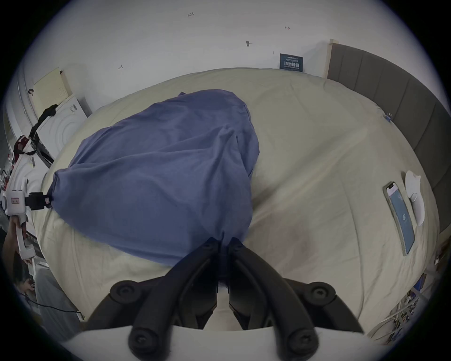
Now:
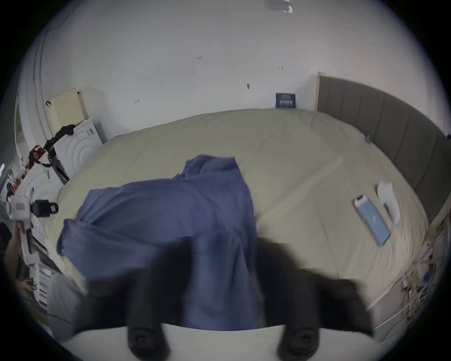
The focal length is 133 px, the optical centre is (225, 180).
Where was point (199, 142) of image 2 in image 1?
hidden
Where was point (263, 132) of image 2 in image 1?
[265, 86]
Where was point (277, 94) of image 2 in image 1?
[281, 55]
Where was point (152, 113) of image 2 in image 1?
[137, 77]
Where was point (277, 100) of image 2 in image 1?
[282, 61]
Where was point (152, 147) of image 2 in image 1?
[127, 110]
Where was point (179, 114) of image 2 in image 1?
[166, 75]
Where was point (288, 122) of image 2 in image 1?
[296, 81]
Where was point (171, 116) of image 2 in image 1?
[158, 78]
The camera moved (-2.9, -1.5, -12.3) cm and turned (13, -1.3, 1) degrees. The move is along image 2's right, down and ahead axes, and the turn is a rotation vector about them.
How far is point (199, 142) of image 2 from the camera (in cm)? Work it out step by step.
Match in image 1: hidden, so can't triangulate
Depth ≈ 52.4 cm
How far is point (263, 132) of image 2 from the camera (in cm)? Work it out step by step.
Match in image 1: (265, 86)
Lens distortion: too large to triangulate
Depth ≈ 52.5 cm
